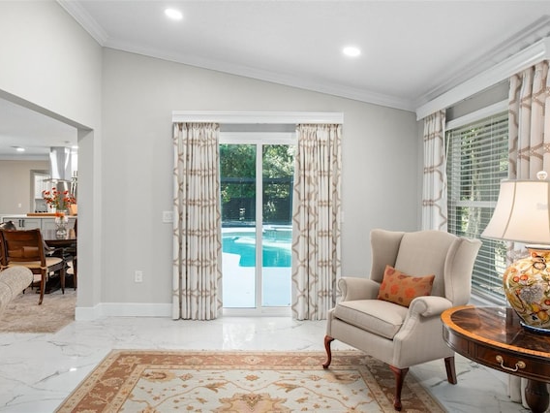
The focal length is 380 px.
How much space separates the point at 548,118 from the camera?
2.36m

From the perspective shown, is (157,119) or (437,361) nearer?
(437,361)

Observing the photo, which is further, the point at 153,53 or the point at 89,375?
the point at 153,53

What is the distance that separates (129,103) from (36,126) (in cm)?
323

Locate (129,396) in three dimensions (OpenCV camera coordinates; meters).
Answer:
(-0.96, 1.25, 2.49)

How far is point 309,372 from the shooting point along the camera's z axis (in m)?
2.91

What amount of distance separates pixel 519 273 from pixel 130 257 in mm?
3633

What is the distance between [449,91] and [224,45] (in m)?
2.14

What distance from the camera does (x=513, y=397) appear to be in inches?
100

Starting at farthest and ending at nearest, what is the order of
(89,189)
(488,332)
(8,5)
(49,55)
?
1. (89,189)
2. (49,55)
3. (8,5)
4. (488,332)

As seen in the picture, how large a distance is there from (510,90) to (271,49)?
199 centimetres

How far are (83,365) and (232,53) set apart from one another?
311 centimetres

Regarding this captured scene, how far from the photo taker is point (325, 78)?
4049mm

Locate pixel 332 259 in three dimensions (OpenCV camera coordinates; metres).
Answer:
(0.64, 0.59, 4.29)

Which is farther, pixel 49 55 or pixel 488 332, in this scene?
pixel 49 55

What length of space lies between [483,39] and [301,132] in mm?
1924

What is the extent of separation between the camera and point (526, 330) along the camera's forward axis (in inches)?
75.5

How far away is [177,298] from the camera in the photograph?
4.14 metres

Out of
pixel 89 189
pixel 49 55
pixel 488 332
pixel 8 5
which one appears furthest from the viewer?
pixel 89 189

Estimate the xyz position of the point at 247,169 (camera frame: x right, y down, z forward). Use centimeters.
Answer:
(-32, -43, 439)

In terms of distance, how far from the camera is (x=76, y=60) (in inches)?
141

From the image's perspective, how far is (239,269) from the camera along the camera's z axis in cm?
441

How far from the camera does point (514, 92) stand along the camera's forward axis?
2.69 m
